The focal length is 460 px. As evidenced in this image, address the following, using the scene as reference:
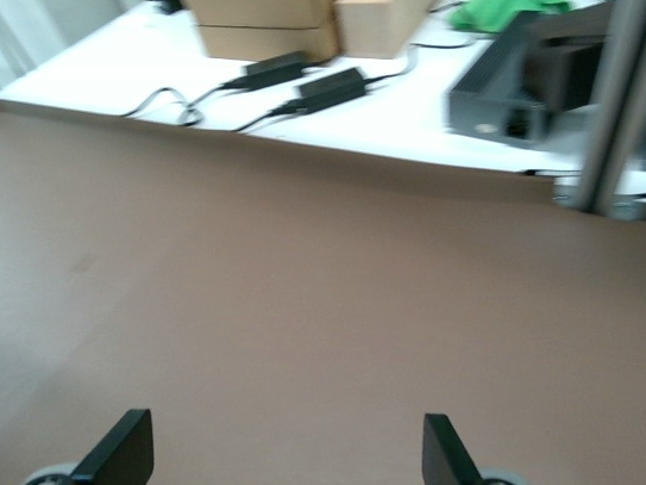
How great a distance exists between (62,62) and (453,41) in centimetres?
89.8

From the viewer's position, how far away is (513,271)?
1.424ft

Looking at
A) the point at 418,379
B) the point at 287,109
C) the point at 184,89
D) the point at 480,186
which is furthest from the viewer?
the point at 184,89

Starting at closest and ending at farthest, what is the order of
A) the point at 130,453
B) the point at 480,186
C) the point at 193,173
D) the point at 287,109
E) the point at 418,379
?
1. the point at 130,453
2. the point at 418,379
3. the point at 480,186
4. the point at 193,173
5. the point at 287,109

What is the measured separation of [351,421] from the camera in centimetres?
36.5

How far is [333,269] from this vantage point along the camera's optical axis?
480 millimetres

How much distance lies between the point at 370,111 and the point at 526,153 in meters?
0.23

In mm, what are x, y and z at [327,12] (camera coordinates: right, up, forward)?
(8, 382, 774)

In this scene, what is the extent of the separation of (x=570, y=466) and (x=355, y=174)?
1.262ft

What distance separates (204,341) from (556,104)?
443mm

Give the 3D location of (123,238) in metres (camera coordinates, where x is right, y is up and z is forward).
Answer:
(-0.255, 0.004, 0.585)

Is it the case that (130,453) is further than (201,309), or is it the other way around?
(201,309)

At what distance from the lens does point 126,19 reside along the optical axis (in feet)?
4.06

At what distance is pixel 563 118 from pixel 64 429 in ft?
2.14

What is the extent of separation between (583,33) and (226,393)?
1.634 feet

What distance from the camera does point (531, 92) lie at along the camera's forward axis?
53.7 cm

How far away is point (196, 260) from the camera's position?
530mm

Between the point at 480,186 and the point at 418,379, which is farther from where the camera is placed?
the point at 480,186

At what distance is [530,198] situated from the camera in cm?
49.2

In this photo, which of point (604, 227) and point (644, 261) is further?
point (604, 227)

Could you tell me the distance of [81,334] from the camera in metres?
0.48

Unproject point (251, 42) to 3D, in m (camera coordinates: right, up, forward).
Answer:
(-0.133, 0.371, 0.861)

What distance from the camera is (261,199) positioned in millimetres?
585
